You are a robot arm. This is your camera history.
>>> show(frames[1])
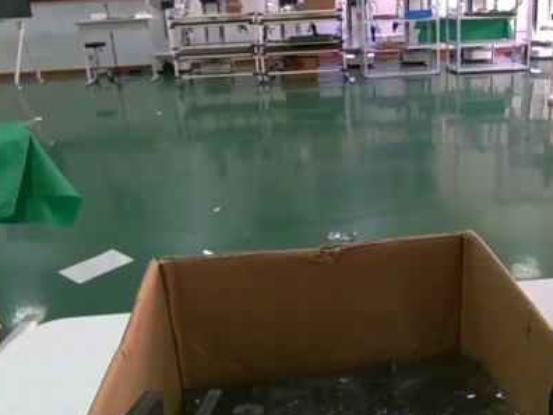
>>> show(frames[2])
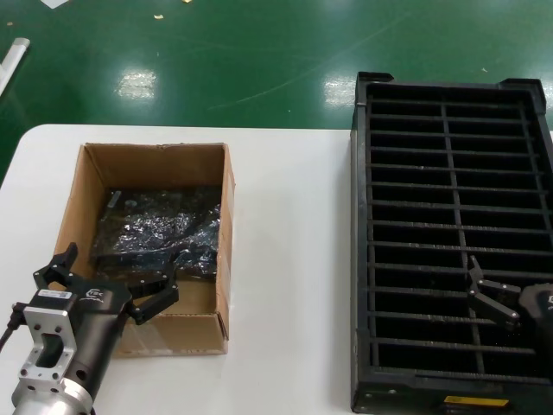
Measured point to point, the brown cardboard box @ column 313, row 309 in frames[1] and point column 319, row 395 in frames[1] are 7 centimeters apart.
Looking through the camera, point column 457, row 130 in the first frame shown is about 402 centimeters away.
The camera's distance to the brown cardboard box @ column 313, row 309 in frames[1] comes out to 43 centimeters.
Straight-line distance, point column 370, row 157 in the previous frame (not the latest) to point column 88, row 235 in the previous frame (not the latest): 179 centimeters.
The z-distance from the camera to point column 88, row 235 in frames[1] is 293 centimeters.
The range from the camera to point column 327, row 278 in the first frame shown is 42 centimeters.
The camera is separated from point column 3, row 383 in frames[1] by 53 centimeters.
